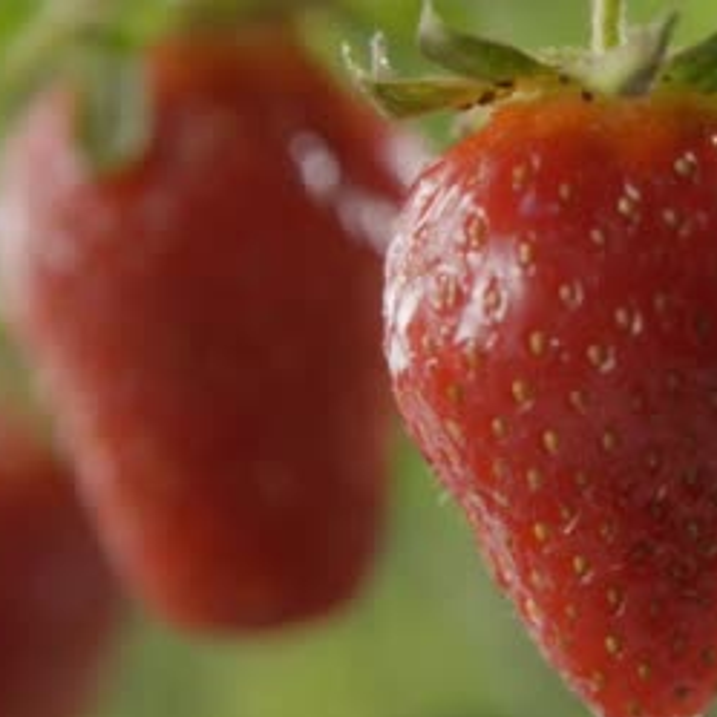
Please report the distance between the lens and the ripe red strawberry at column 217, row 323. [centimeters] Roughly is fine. 29
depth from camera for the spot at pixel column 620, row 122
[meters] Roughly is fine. 0.23
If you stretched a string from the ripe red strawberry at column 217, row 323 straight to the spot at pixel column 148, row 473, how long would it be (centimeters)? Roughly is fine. 1
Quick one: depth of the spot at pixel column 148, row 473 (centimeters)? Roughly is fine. 29
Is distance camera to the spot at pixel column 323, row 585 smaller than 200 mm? No.
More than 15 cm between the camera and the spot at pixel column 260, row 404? Yes.
